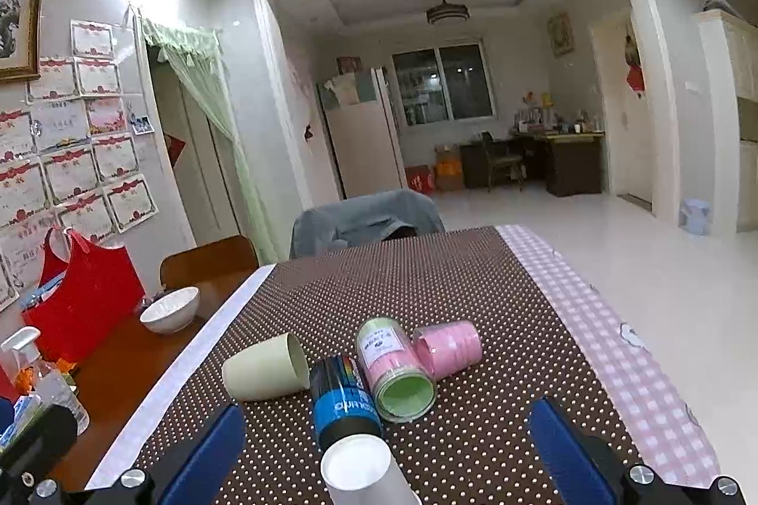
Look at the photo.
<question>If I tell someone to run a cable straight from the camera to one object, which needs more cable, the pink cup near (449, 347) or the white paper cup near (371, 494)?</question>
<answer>the pink cup</answer>
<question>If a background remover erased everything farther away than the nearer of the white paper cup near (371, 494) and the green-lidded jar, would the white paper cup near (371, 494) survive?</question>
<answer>yes</answer>
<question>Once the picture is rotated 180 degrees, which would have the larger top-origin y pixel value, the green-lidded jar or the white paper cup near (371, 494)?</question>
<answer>the green-lidded jar</answer>
